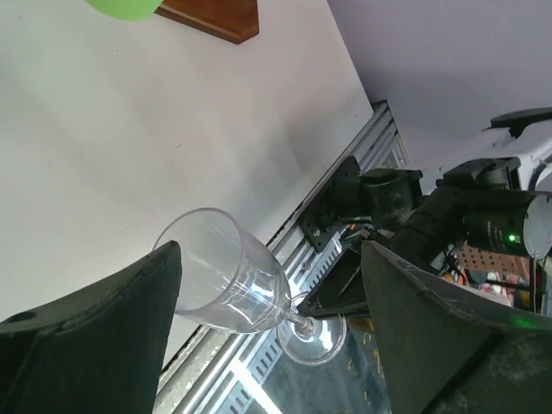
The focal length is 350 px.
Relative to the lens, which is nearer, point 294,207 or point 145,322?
point 145,322

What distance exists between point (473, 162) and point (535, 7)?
34.4cm

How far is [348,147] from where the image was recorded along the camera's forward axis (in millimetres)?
665

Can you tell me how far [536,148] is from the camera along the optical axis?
1.439 feet

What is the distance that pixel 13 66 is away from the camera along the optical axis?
29.9cm

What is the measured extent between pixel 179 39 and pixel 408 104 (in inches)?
20.49

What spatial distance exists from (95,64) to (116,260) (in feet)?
0.649

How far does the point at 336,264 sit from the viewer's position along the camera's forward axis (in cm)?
34.8

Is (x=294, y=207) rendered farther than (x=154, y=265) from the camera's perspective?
Yes

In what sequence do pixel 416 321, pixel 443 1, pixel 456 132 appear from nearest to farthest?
pixel 416 321 → pixel 443 1 → pixel 456 132

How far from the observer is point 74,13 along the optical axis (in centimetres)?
33.7

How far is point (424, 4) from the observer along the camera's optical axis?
62.1cm

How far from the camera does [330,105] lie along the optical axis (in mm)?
634

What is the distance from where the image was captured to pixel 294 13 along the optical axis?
585 millimetres

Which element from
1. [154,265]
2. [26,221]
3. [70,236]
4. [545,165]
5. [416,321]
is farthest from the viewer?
[545,165]

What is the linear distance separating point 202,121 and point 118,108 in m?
0.102

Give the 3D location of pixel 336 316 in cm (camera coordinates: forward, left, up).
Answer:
(32.9, -5.6, -10.2)

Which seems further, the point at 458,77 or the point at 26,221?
the point at 458,77

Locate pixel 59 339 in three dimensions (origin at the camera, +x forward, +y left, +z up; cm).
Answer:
(6.4, 4.0, -2.4)

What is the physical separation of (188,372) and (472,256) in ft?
2.854

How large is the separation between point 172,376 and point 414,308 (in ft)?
1.169

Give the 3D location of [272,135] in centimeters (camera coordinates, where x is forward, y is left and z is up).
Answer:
(51.8, 0.5, 10.6)

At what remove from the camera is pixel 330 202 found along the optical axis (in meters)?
0.581
